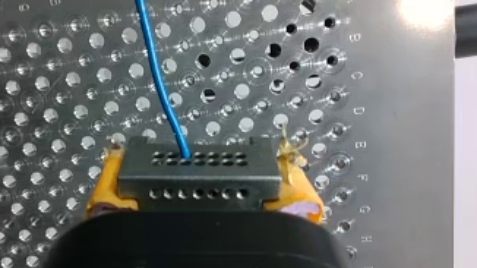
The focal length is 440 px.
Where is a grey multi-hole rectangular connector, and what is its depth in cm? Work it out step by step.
Position in the image: (227, 179)
Endpoints: (120, 174), (278, 174)
Size in pixels = 278 - 120 = 158 px
True size ~ 4.2 cm
Distance = focal length * true size / size in pixels = 440 * 4.2 / 158 = 11.7 cm
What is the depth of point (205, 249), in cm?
8.0
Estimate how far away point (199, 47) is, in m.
0.249
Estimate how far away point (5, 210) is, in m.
0.302
